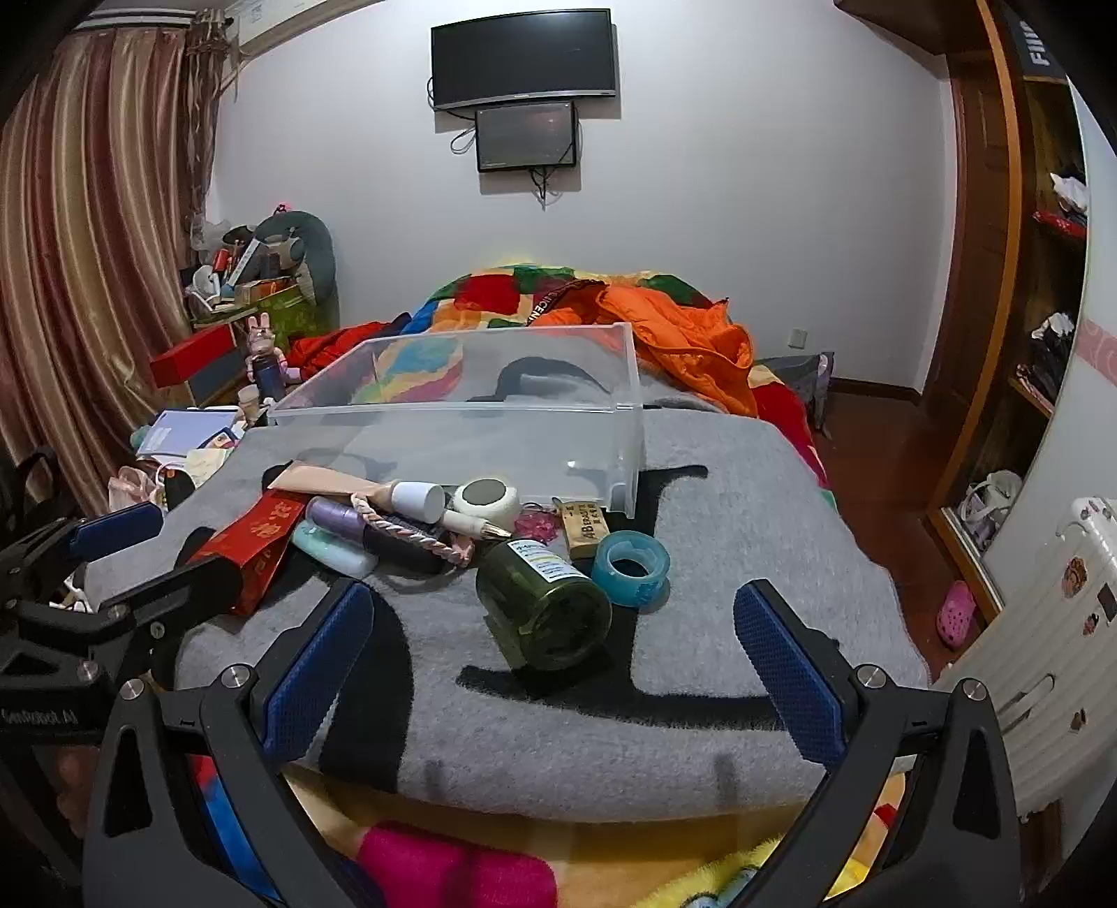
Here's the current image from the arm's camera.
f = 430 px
| the blue tape roll seen at <632, 563> width estimate | 0.04m |
| distance camera to the wooden tag seen at <583, 524> | 0.25m |
| nearer the camera, the green jar seen at <549, 605> or the white round case seen at <486, 500> | the green jar |
| the blue tape roll seen at <632, 563> depth value | 0.23m |
| camera-to-orange jacket seen at <671, 336> distance | 0.57m |
